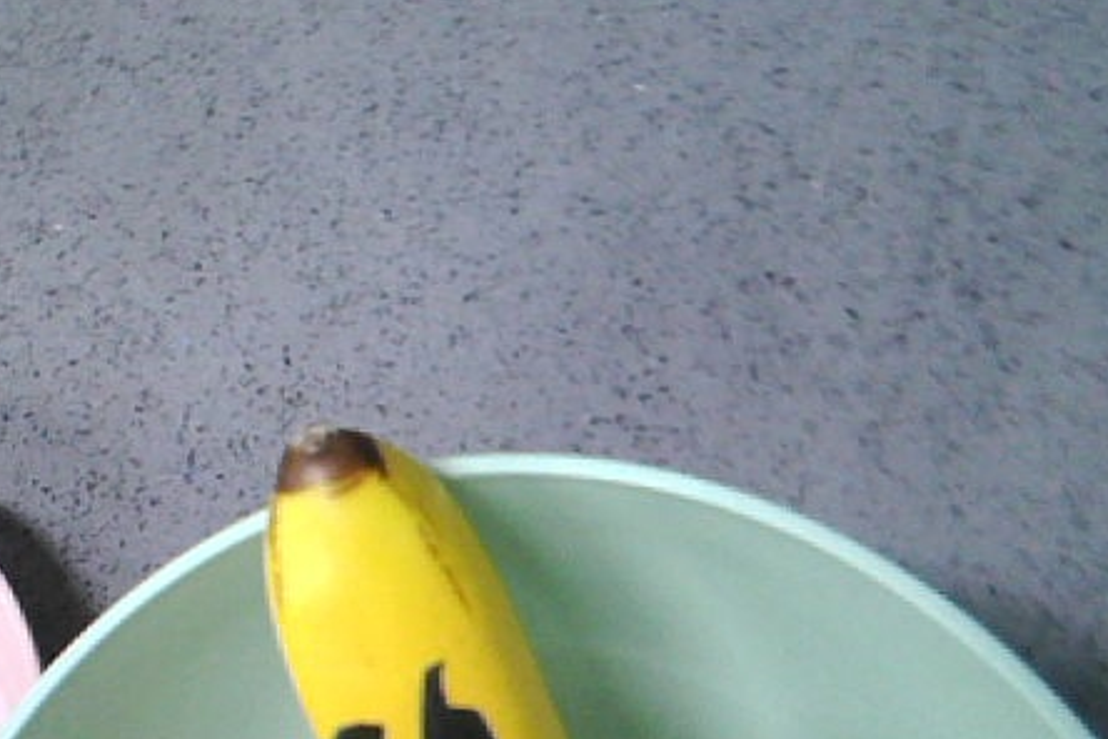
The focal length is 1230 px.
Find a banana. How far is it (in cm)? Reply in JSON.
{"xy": [385, 590], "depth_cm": 18.1}
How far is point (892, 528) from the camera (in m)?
0.279
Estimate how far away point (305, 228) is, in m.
0.351
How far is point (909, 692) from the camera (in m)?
0.193
